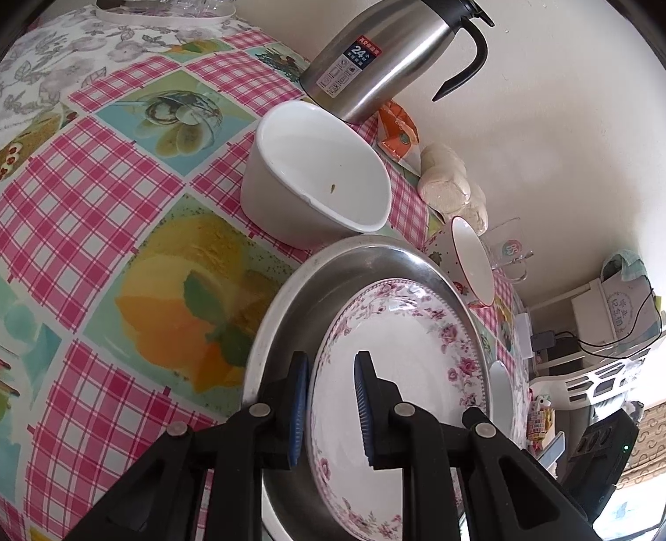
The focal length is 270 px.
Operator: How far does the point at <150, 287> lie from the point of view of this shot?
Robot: 128 mm.
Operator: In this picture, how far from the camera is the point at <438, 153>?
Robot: 391 mm.
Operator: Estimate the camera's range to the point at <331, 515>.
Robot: 79 mm.
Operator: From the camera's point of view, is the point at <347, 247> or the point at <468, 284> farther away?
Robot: The point at <468, 284>.
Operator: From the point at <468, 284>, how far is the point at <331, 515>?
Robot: 237 mm.
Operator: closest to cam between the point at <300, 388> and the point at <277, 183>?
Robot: The point at <300, 388>.
